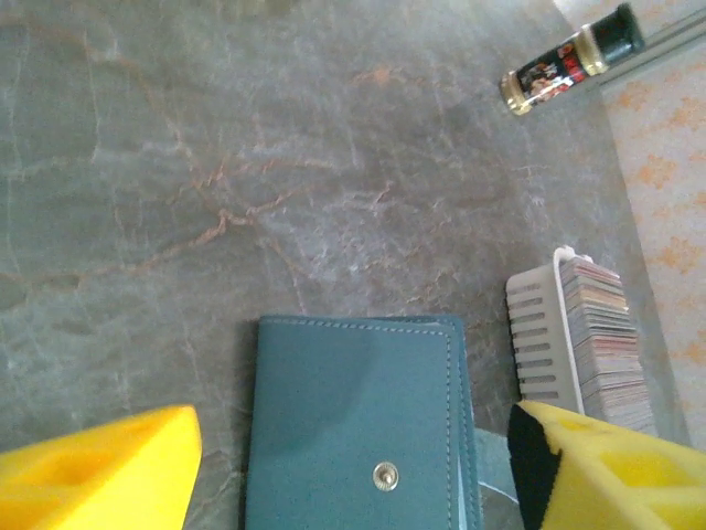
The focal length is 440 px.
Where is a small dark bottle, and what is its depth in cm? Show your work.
Location: (603, 43)
Edges: (562, 43), (583, 80)
Size in pixels = √((583 − 562)² + (80 − 43)²) = 43 px
Real size ≈ 3.4 cm
Distance = focal length × real size / size in pixels = 440 × 3.4 / 43 = 34.8 cm
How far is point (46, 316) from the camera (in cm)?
11.7
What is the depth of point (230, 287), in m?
0.16
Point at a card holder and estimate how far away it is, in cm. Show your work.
Location: (364, 441)
Edges: (253, 422), (472, 422)
Size in pixels = 472 − 253 = 219 px
Real size ≈ 7.8 cm
Distance = focal length × real size / size in pixels = 440 × 7.8 / 219 = 15.7 cm
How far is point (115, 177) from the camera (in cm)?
13.9
